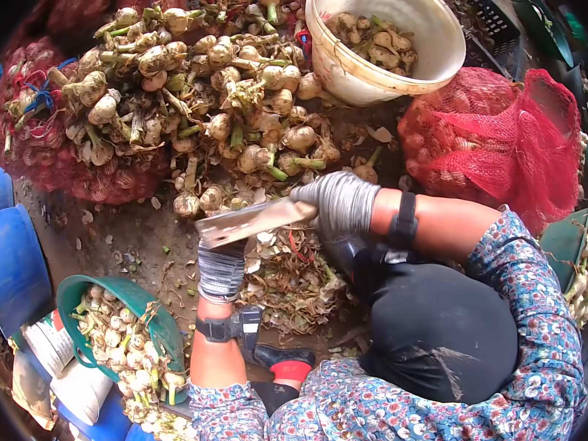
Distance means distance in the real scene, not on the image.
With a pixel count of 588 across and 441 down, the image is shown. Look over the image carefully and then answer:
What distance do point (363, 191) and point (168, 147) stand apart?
41.8cm

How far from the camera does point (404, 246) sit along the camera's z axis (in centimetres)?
29.0

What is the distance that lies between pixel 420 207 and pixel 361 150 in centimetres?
27.7

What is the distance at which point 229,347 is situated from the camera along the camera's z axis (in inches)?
11.30

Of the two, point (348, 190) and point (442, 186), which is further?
point (442, 186)

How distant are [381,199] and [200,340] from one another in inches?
12.75

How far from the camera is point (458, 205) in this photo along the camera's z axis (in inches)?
9.29

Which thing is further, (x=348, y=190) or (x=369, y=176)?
(x=369, y=176)

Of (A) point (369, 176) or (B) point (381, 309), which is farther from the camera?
(A) point (369, 176)

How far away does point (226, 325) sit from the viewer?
0.937 feet

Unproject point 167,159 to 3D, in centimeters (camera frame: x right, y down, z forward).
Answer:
(-28.9, -13.9, 44.5)

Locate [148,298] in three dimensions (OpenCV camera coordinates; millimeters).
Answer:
(-413, 216, 515)

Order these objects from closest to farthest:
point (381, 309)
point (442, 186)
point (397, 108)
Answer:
point (381, 309)
point (442, 186)
point (397, 108)

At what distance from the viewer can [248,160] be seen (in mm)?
433

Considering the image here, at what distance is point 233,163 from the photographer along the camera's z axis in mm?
483

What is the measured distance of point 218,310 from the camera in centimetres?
28.3

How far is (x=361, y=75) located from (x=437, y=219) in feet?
0.708

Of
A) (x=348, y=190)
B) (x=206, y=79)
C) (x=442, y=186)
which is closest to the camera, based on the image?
(x=348, y=190)

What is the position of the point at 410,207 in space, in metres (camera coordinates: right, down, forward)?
(0.147, -0.018, 0.261)

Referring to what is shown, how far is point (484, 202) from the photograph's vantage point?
1.020 feet

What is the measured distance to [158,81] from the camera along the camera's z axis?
0.901 ft

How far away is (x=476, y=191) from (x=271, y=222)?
36.3 centimetres

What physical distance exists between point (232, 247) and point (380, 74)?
30.6cm
